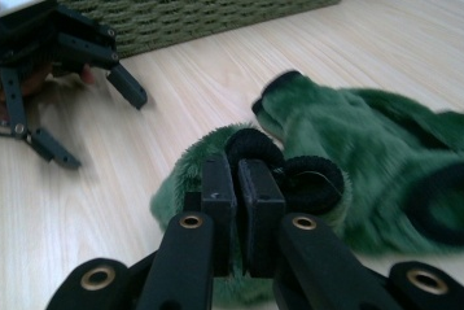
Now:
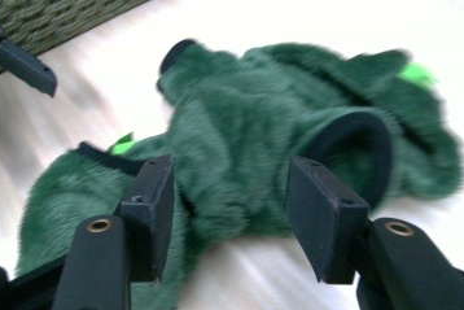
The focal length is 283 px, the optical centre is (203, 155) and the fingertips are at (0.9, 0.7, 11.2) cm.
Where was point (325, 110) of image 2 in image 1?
[428, 152]
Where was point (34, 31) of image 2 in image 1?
[144, 34]
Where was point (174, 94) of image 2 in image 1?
[280, 113]
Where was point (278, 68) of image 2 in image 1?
[368, 108]
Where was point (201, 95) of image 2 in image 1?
[312, 119]
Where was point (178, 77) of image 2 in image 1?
[287, 99]
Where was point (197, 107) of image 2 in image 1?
[310, 128]
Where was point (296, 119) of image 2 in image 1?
[407, 155]
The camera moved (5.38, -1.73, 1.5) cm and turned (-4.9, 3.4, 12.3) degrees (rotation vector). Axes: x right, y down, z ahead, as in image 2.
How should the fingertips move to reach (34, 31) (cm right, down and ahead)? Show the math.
In image 1: (144, 34)
Lens distortion: small
With the camera's turn undone = (144, 34) rotated by (4.9, -3.4, -12.3) degrees = (95, 20)
Disparity in x = 95 − 34 = 61 px
Pixels from centre = 95 − 203 = -108 px
Depth = (focal length × move right − pixels from centre × move ahead) ÷ disparity = (283 × 5.38 − (-108) × 1.5) ÷ 61 = (1522.54 − (-162)) ÷ 61 = 1684.54 ÷ 61 = 27.6 cm
Right of the camera ≈ -16.7 cm
Down from the camera ≈ -12.2 cm
From the fingertips = (right, down, depth) − fingertips = (-16.7, -12.2, 27.6) − (0.9, 0.7, 11.2) = (-17.6, -12.9, 16.4) cm
Between the fingers? no
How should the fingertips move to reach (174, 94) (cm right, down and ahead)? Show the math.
In image 1: (280, 113)
Lens distortion: small
With the camera's turn undone = (280, 113) rotated by (4.9, -3.4, -12.3) degrees = (250, 75)
Disparity in x = 250 − 174 = 76 px
Pixels from centre = 250 − 203 = 47 px
Depth = (focal length × move right − pixels from centre × move ahead) ÷ disparity = (283 × 5.38 − 47 × 1.5) ÷ 76 = (1522.54 − 70.5) ÷ 76 = 1452.04 ÷ 76 = 19.1 cm
Right of the camera = (x − centre x) × depth ÷ focal length = (174 − 203) × 19.1 ÷ 283 = -2.0 cm
Down from the camera = (y − centre y) × depth ÷ focal length = (94 − 155) × 19.1 ÷ 283 = -4.1 cm
From the fingertips = (right, down, depth) − fingertips = (-2.0, -4.1, 19.1) − (0.9, 0.7, 11.2) = (-2.9, -4.8, 7.9) cm
Between the fingers? no
